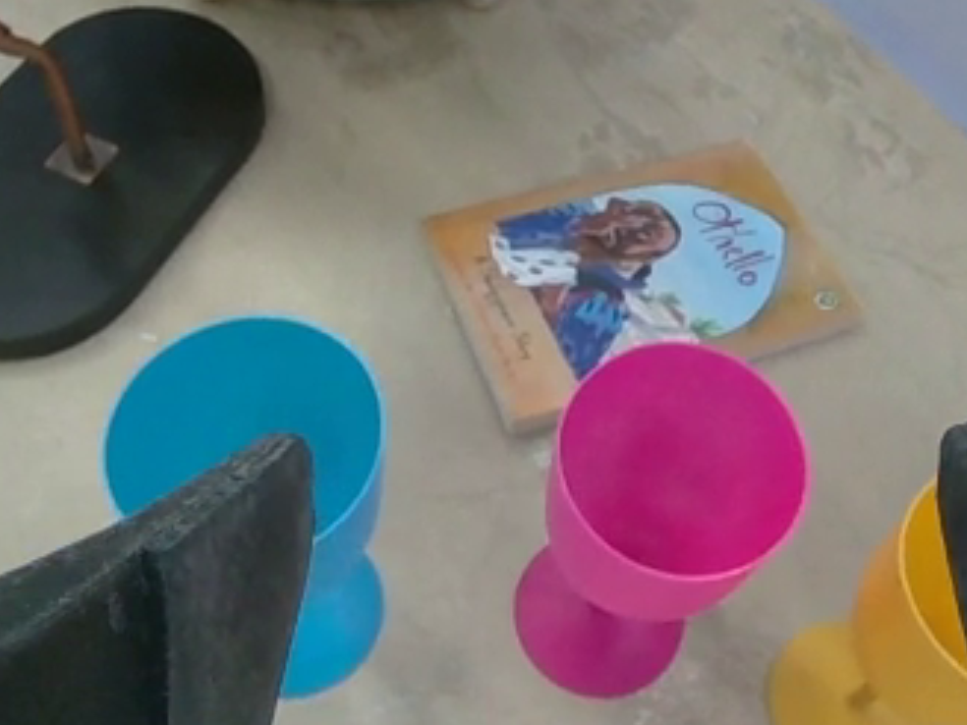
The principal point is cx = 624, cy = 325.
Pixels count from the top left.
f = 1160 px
Find the book in the camera frame (x right, y up, z forward) and report its coordinates in inches.
[-1.0, 1.0, 23.3]
What is the camera-relative position of the pink plastic goblet, in inches, with the axes x right, y up, z forward?
[0.8, -1.9, 16.9]
